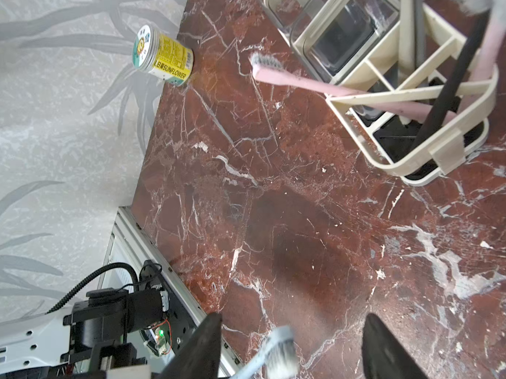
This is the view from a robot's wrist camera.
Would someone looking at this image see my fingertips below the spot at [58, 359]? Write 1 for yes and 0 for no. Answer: 0
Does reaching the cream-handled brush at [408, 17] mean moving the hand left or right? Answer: right
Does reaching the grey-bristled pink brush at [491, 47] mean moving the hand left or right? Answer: right
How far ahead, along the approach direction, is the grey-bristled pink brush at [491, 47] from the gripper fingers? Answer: 6.1 cm
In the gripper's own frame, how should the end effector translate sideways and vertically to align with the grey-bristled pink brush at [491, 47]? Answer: right 8.8 cm; up 8.8 cm
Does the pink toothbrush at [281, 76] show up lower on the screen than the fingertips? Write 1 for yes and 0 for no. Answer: 0
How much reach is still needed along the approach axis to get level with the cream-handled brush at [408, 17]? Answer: 11.2 cm
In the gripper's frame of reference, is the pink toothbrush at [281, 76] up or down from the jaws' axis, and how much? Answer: up 7.3 cm
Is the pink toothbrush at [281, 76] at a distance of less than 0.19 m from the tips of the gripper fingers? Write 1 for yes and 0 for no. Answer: 1
